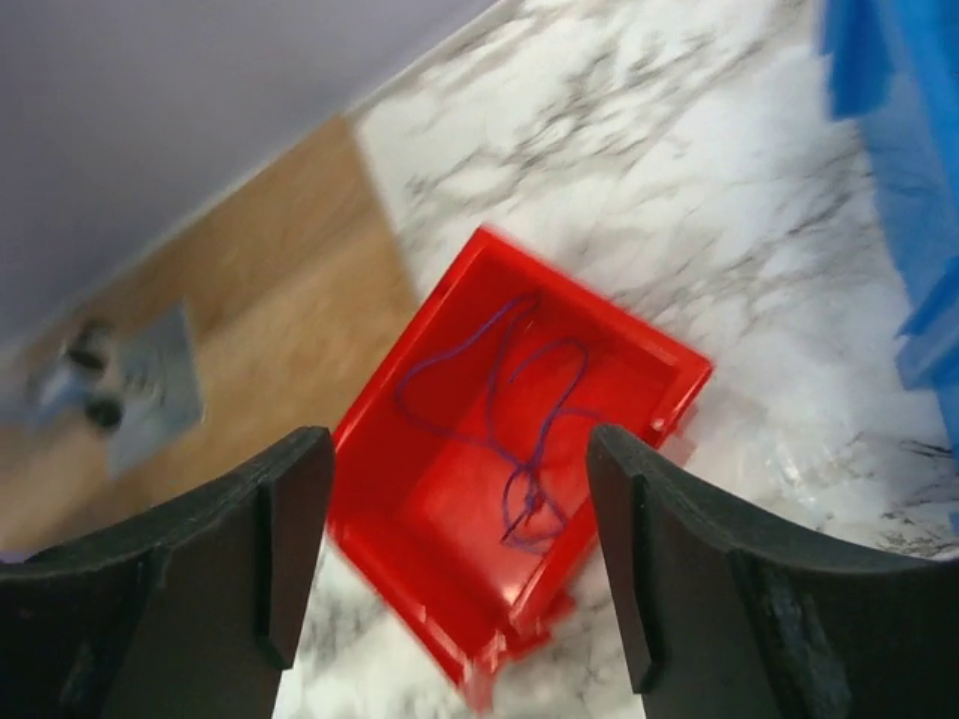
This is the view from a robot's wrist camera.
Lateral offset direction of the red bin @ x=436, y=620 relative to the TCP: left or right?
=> left
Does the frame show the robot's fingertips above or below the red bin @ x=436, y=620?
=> above
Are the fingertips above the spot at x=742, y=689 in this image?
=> yes
